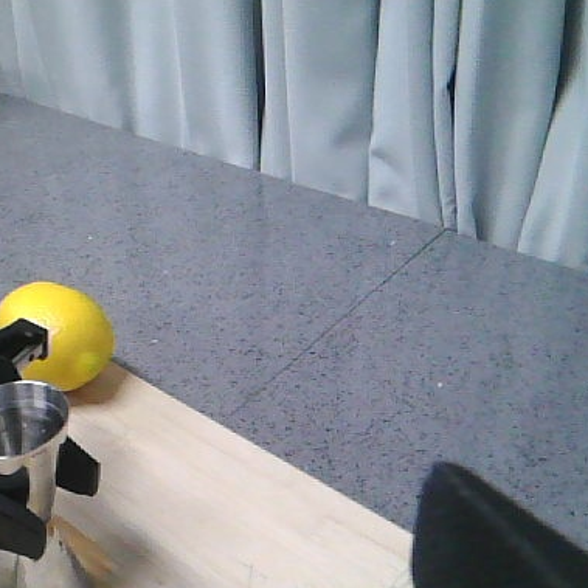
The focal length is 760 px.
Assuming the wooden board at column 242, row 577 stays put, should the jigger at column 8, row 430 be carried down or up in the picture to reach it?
Down
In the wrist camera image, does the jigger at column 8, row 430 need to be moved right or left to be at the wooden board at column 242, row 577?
Right
